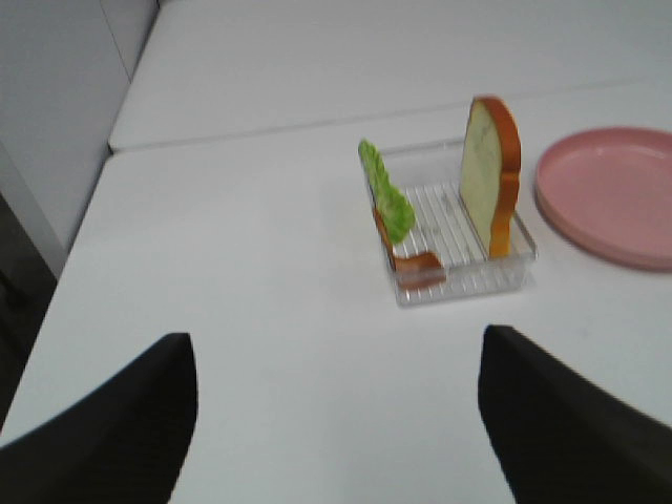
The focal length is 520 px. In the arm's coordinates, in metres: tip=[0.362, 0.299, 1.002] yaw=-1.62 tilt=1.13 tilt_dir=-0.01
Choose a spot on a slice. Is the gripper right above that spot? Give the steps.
Slice: at (490, 158)
Where the gripper would land: below the image
Error right in the image ≈ 0.136 m
Error up in the image ≈ 0.319 m
Image right, in the arm's axes = (cos(yaw), sin(yaw)) = (cos(-1.62), sin(-1.62)) = (-0.049, -0.999)
Image up, in the arm's axes = (-sin(yaw), cos(yaw)) = (0.999, -0.049)
Move = error right × image right + error up × image up = 0.136 × (-0.049, -0.999) + 0.319 × (0.999, -0.049) = (0.312, -0.151) m
Target = tip + move = (0.362, 0.299) + (0.312, -0.151) = (0.674, 0.148) m
Distance to move = √(0.312² + (-0.151)²) = 0.347 m
Lined up (within 0.02 m)? 0.347 ≥ 0.02, so no
